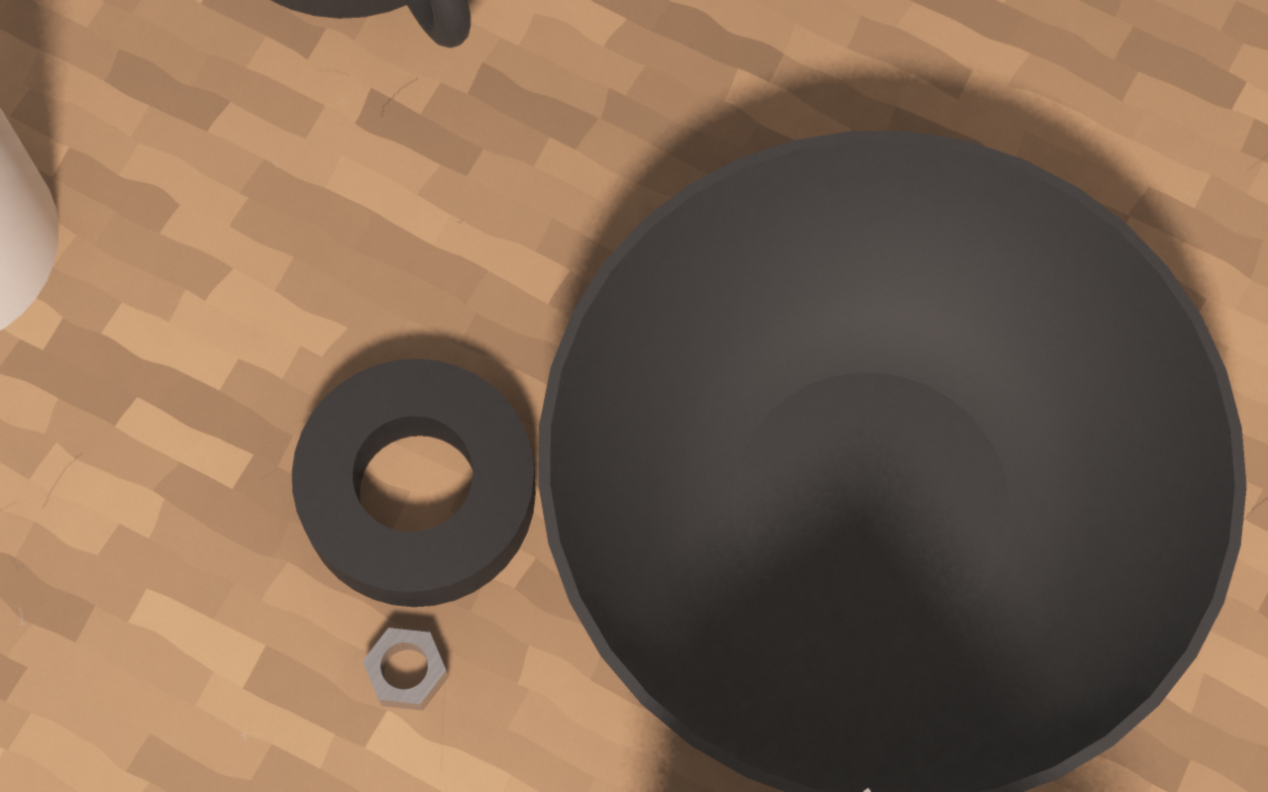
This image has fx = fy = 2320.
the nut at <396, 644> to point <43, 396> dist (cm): 12.4
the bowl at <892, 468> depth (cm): 63.6
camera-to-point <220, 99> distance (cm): 67.1
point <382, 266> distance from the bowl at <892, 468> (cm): 15.4
